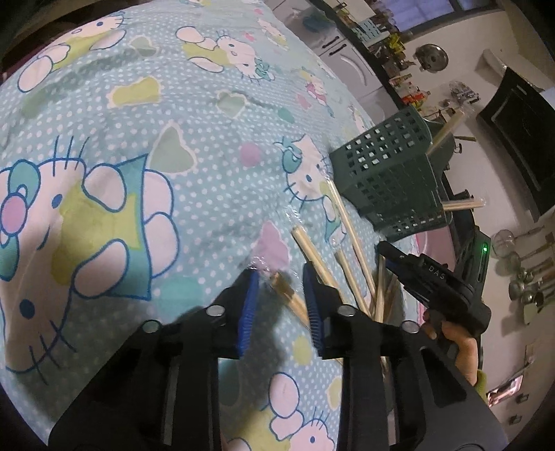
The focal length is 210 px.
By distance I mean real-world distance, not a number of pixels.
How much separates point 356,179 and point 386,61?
176.8 centimetres

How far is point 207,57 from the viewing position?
0.463ft

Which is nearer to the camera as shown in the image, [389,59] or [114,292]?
[114,292]

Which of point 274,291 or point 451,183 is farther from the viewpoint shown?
point 451,183

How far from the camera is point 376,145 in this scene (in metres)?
0.20

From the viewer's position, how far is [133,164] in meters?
0.08

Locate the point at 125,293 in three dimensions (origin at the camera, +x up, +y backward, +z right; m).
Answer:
(-0.029, -0.065, -0.060)

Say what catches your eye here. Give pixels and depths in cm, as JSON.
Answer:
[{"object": "dark green lattice utensil holder", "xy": [389, 173], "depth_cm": 18.8}]

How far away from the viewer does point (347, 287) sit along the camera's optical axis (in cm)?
18.2

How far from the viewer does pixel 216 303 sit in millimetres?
81

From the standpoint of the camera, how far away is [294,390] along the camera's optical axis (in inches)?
4.10

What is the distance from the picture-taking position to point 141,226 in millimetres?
78

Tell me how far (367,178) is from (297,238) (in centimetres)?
10.8

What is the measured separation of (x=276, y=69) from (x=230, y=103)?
0.14 metres

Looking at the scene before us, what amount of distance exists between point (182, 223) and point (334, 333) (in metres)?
0.08

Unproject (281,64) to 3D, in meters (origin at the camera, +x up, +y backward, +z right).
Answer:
(0.224, -0.246, 0.006)

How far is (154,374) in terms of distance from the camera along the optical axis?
45 millimetres

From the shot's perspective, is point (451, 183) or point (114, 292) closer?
point (114, 292)
